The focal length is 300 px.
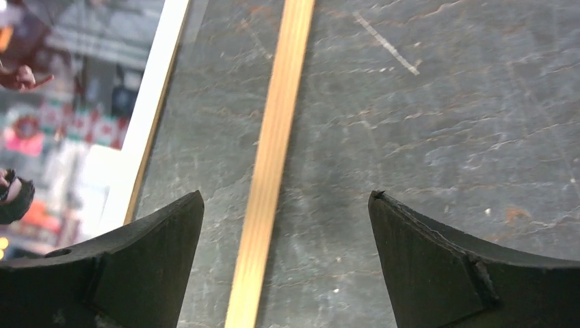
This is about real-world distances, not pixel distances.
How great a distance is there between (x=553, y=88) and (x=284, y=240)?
0.245 metres

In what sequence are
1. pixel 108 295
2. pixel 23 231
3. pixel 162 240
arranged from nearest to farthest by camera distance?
pixel 108 295, pixel 162 240, pixel 23 231

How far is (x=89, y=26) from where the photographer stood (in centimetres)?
22.4

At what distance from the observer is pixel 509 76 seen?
233 mm

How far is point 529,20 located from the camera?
0.235 metres

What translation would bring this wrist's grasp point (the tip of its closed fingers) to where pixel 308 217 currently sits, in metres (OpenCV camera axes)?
(0.017, 0.024, 0.077)

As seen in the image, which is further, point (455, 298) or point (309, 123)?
point (309, 123)

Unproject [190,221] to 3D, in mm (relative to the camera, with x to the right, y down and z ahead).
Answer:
(-43, 24, 129)

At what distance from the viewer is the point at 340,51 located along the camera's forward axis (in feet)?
0.758

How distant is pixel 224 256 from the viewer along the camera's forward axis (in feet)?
0.737

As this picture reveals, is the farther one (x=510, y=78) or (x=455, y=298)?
(x=510, y=78)

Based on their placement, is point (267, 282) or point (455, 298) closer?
point (455, 298)

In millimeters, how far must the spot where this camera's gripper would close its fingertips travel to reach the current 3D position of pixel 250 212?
72

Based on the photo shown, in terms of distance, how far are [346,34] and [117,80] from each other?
0.179 m

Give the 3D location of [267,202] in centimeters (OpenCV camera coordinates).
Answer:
(-1.5, 2.7, 21.5)

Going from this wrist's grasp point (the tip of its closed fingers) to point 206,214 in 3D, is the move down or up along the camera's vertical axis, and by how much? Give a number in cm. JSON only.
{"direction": "down", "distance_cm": 2.1}

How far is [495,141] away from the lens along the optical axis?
231 mm

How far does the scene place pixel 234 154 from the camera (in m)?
0.227

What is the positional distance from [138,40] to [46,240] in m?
0.165

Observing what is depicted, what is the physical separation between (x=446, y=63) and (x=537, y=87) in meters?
0.075

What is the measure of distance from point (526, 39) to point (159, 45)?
0.947 feet

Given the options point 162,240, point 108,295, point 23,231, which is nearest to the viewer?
point 108,295

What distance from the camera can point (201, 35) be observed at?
0.751 feet

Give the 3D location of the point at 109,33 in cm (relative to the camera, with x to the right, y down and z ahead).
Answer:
(-13.7, -10.0, 22.4)

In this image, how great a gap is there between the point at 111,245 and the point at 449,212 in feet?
0.752

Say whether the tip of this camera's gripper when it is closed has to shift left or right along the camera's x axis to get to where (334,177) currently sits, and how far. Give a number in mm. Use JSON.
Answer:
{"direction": "right", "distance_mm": 37}

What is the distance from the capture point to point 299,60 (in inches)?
8.76
